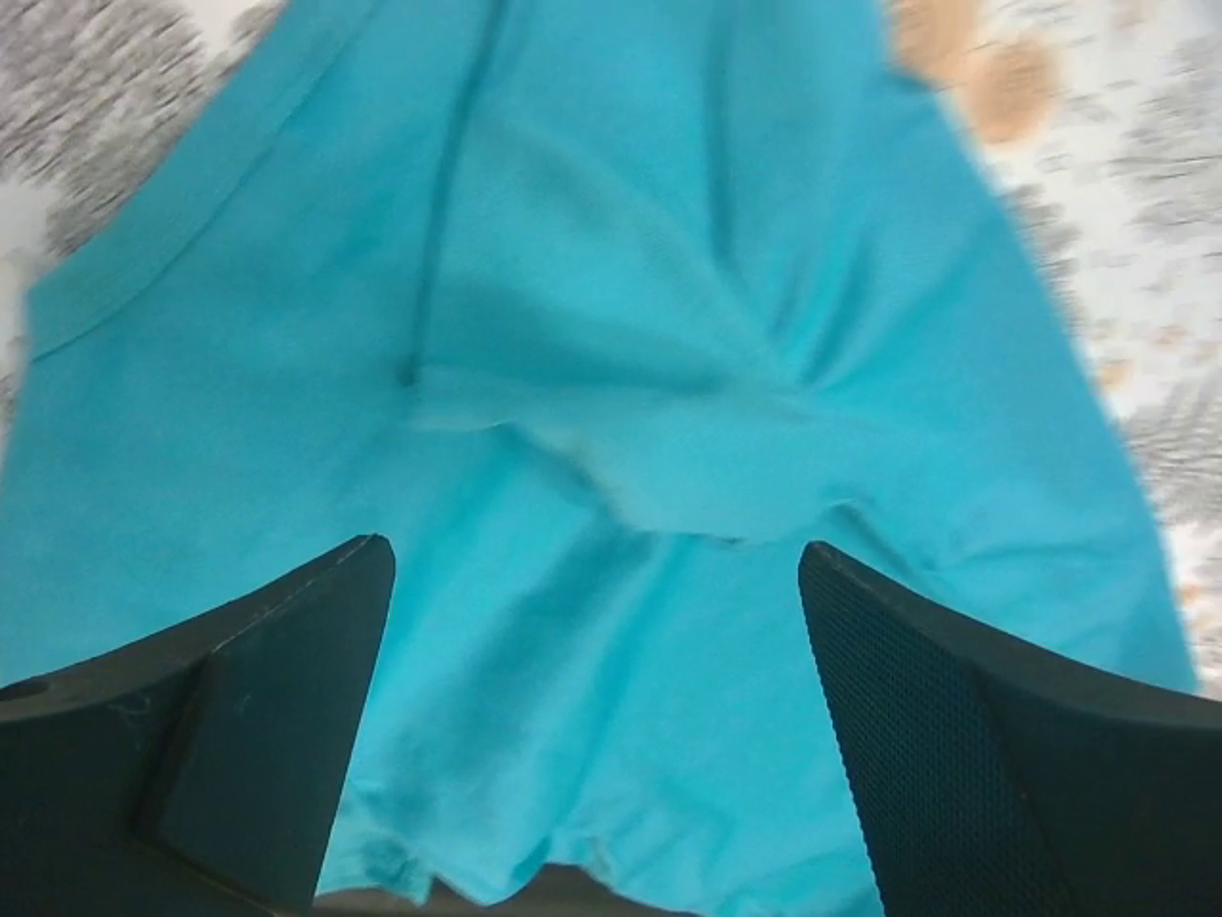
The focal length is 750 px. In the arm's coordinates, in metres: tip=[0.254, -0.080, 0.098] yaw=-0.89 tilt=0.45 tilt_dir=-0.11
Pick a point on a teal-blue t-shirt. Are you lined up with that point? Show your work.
Teal-blue t-shirt: at (608, 304)
Where the gripper would land: (499, 383)
Error right in the picture ≈ 0.033 m
Error up in the picture ≈ 0.018 m
Picture right, in the arm's axes = (cos(yaw), sin(yaw)) = (cos(-0.89), sin(-0.89)) = (0.629, -0.777)
Picture up, in the arm's axes = (-sin(yaw), cos(yaw)) = (0.777, 0.629)
Move = error right · picture right + error up · picture up = 0.033 · (0.629, -0.777) + 0.018 · (0.777, 0.629) = (0.035, -0.014) m
Target = tip + move = (0.254, -0.080) + (0.035, -0.014) = (0.289, -0.094) m
Distance to move = √(0.035² + (-0.014)²) = 0.038 m
Lined up (within 0.02 m)? 0.038 ≥ 0.02, so no
